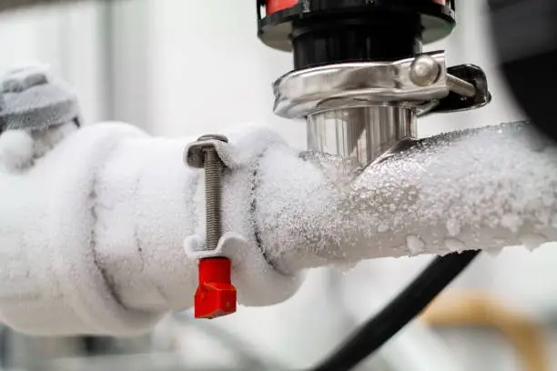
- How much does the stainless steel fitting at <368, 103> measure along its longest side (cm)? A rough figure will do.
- approximately 8 cm
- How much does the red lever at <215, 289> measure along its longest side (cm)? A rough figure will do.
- approximately 2 cm
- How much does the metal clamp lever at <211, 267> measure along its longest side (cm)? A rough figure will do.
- approximately 7 cm
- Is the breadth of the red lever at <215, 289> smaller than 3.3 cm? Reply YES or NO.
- YES
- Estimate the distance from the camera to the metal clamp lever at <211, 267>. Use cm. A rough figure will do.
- approximately 38 cm
